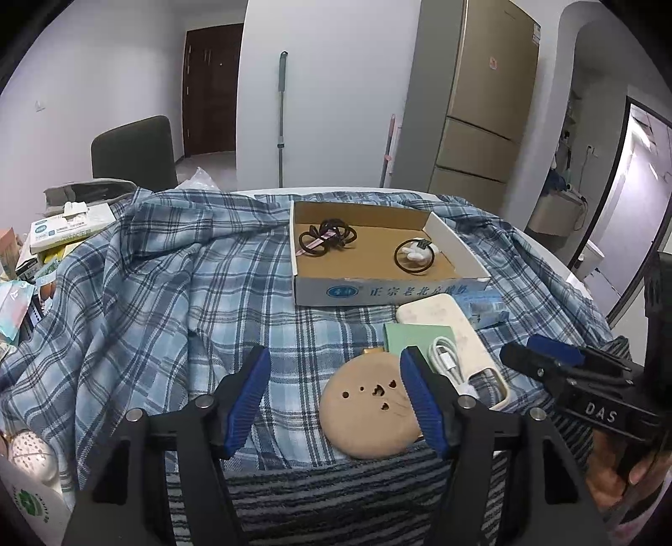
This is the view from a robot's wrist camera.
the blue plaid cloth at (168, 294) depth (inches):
8.9
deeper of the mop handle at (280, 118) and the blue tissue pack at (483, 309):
mop handle
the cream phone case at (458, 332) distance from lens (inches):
9.4
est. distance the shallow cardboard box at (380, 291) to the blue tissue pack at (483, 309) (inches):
5.0
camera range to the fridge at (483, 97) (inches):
31.3
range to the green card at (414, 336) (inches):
8.5
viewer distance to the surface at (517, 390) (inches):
8.0
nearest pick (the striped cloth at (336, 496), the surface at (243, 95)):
striped cloth at (336, 496)
